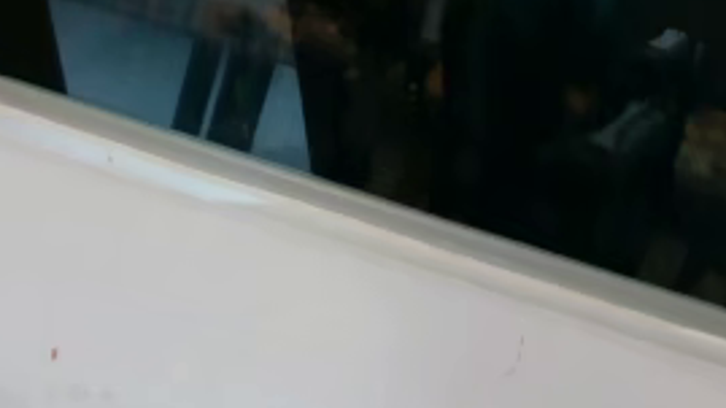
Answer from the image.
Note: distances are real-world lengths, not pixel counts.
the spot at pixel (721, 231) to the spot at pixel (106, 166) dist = 19 in.
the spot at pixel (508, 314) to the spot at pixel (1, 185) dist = 16 in.
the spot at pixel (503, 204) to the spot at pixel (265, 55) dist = 9 in.
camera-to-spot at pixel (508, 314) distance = 27 in.
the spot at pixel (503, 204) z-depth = 28 in.
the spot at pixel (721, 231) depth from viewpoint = 28 in.
